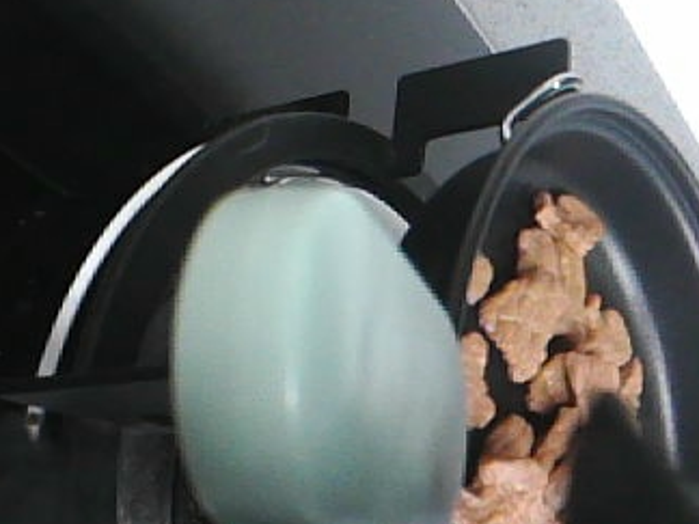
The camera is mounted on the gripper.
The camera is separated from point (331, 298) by 3.3 inches.
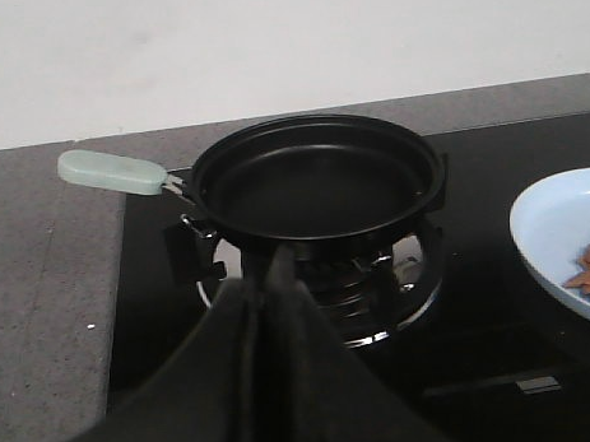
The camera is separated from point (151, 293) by 17.8 inches.
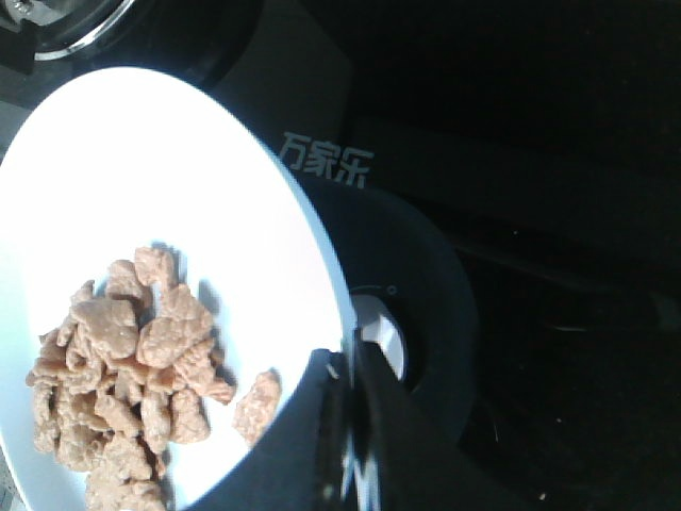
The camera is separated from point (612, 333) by 6.4 inches.
